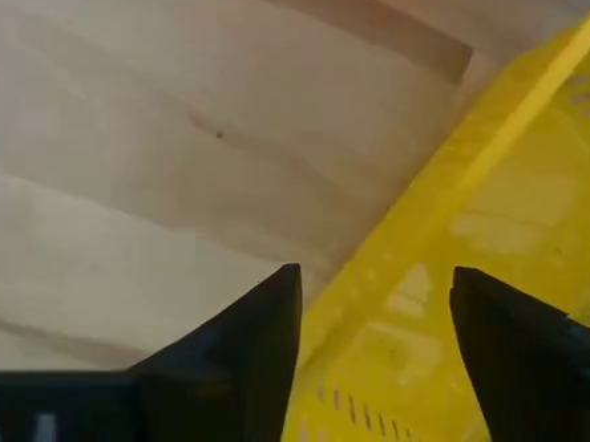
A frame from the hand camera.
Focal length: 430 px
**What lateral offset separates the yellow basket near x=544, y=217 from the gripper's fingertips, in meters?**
The left-right offset of the yellow basket near x=544, y=217 with respect to the end effector is 0.065 meters to the right.

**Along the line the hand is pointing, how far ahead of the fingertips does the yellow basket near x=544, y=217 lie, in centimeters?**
The forward distance from the fingertips along the gripper's pointing direction to the yellow basket near x=544, y=217 is 5.3 centimeters.

